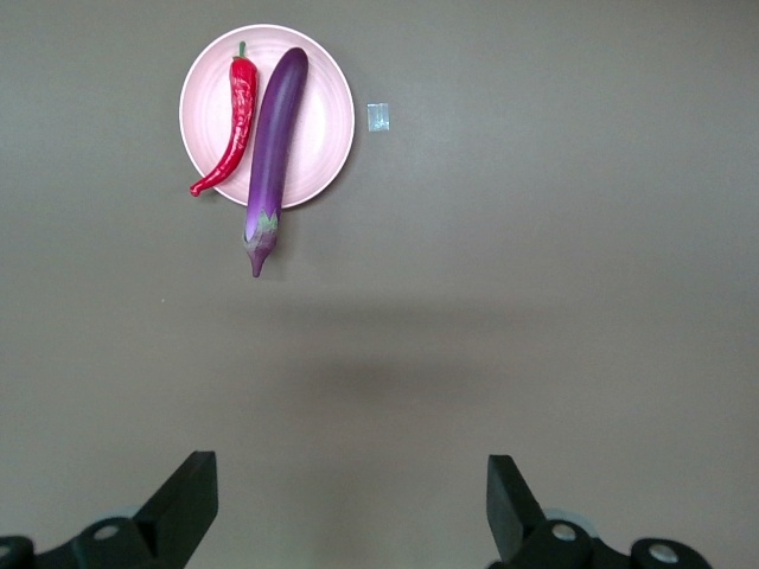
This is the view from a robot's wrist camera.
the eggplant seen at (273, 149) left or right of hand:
left
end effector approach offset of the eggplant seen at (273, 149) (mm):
348
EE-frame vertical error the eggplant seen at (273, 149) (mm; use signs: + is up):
183
